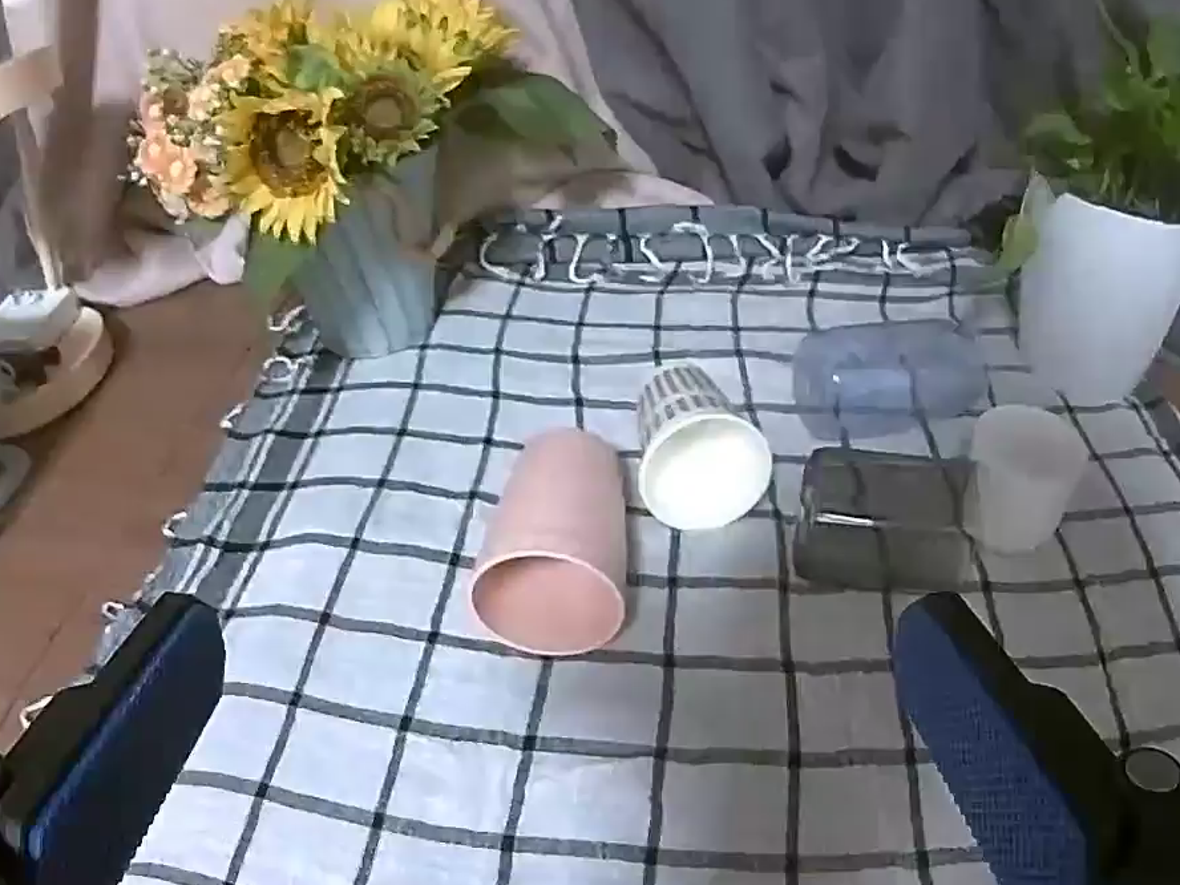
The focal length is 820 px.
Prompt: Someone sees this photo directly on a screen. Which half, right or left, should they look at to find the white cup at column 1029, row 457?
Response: right

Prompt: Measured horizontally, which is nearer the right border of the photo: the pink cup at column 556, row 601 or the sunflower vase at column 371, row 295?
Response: the pink cup

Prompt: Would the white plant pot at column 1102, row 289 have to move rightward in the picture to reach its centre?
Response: no

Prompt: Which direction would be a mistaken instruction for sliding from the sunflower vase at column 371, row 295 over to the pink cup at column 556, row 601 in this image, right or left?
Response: left

